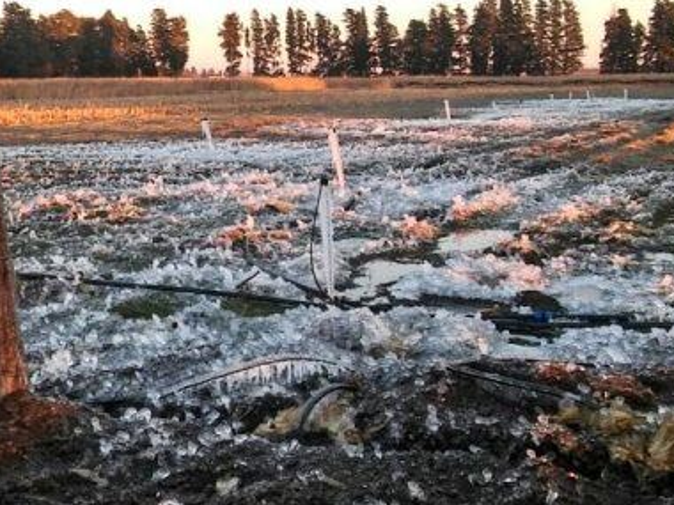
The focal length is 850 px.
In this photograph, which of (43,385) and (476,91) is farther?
(476,91)

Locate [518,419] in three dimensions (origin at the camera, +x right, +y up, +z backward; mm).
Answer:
(1084, -998, -5269)

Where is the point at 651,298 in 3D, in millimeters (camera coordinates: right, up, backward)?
(3067, -441, -8626)

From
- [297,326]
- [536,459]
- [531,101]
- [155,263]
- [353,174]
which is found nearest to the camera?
[536,459]

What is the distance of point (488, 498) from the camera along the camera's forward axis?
4.32 meters

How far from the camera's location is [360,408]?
540cm

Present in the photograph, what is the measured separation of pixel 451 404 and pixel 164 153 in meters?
17.8

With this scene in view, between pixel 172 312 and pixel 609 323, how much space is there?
3839 millimetres

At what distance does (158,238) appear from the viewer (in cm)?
1115

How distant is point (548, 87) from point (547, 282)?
7174cm

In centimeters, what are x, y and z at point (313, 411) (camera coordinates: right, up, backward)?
(-15, -98, -531)

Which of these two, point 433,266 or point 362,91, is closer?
point 433,266

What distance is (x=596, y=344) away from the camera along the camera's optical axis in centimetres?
707

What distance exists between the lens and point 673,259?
10429mm

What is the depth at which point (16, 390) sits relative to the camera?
4.88m

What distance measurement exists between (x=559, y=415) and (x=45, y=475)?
2979 millimetres

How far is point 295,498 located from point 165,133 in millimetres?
25675

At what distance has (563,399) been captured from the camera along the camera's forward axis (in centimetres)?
541

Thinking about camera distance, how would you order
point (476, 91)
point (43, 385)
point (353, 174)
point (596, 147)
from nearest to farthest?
point (43, 385) → point (353, 174) → point (596, 147) → point (476, 91)

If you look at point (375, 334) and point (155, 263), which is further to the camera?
point (155, 263)

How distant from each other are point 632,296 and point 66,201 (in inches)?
353

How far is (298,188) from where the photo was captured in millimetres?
15026

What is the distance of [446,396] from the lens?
18.1ft
